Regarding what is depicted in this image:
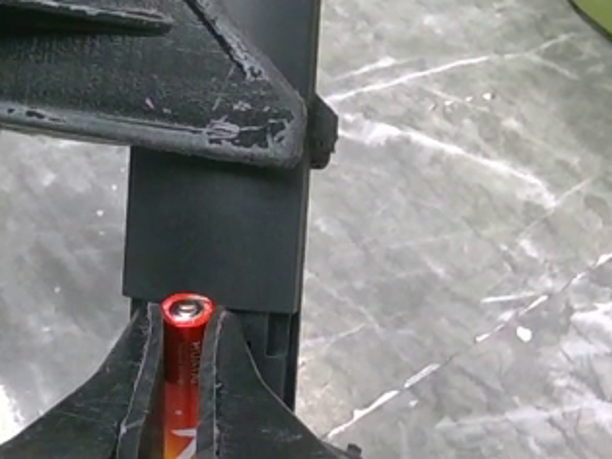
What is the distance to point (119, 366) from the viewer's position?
0.109m

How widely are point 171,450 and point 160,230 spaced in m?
0.053

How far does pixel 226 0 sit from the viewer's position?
0.152 m

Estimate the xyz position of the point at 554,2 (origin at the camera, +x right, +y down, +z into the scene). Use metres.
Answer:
(0.136, -0.125, 0.440)

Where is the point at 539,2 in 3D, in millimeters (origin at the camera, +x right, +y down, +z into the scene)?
(127, -125, 439)

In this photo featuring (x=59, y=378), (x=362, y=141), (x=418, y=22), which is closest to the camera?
(x=59, y=378)

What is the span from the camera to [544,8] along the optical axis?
438mm

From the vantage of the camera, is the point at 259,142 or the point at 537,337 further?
the point at 537,337

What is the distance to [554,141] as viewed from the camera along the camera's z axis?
0.403 m

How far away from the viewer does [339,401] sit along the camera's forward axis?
342 millimetres

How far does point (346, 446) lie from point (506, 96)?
200 mm

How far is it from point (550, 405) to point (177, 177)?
0.248m

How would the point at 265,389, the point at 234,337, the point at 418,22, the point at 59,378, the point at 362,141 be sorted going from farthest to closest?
1. the point at 418,22
2. the point at 362,141
3. the point at 59,378
4. the point at 234,337
5. the point at 265,389

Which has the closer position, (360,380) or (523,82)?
(360,380)

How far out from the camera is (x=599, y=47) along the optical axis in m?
0.428

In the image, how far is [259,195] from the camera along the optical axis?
0.511 feet

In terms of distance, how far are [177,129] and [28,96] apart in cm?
3.4

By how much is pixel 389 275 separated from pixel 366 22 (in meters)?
0.149

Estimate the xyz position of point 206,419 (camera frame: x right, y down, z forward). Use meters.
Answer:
(-0.012, 0.023, 0.092)

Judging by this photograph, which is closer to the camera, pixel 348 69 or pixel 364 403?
pixel 364 403

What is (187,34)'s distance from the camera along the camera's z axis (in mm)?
148

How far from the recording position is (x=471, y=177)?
0.392 m
